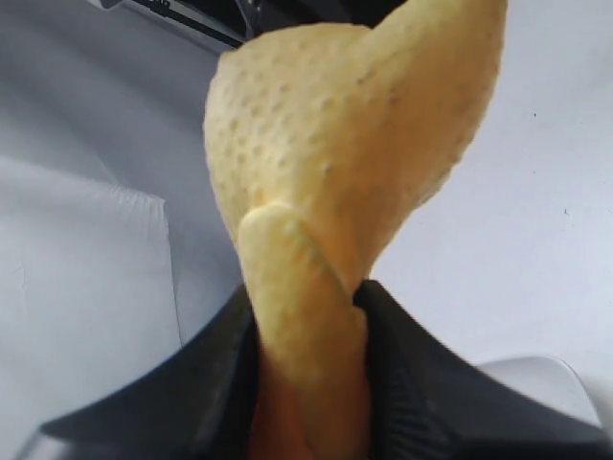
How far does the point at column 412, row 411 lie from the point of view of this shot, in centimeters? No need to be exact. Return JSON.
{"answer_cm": 7}
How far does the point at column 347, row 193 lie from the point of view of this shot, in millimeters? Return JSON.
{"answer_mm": 97}
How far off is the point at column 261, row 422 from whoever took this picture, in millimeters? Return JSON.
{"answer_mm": 95}
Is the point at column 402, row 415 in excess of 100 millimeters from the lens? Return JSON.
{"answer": false}
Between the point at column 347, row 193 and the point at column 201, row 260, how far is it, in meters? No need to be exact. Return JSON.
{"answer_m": 0.75}
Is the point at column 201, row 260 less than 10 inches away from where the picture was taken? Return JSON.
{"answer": false}
